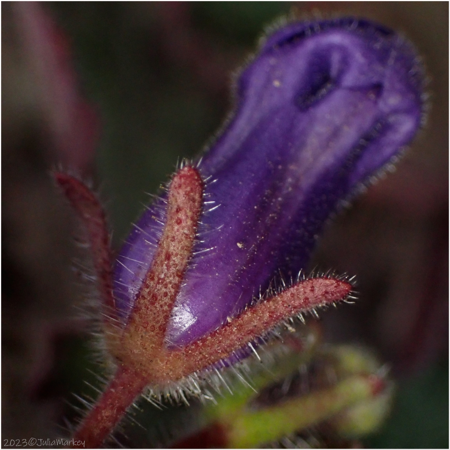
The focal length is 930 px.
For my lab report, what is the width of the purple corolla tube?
0.2 inches.
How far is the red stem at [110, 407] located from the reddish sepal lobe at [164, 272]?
0.2 inches.
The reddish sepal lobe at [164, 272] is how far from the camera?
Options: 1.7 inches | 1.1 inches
1.1 inches
